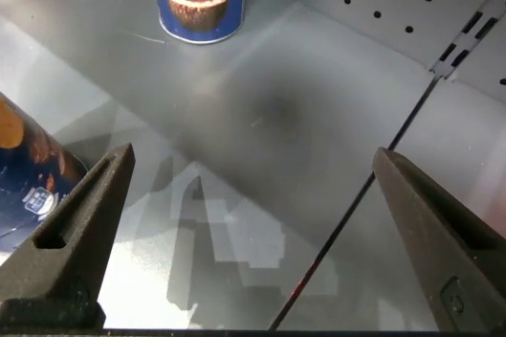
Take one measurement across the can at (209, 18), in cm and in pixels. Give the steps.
Real size: about 6.4 cm
Edge pixels: (160, 18), (242, 18)
Size in pixels = 242 - 160 = 82 px
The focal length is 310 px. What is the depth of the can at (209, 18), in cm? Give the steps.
Distance = focal length * real size / size in pixels = 310 * 6.4 / 82 = 24.2 cm
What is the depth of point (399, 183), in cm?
10.1
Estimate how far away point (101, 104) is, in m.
0.227
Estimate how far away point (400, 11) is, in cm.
23.5
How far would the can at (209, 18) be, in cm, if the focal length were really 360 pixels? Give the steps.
Distance = focal length * real size / size in pixels = 360 * 6.4 / 82 = 28.1 cm
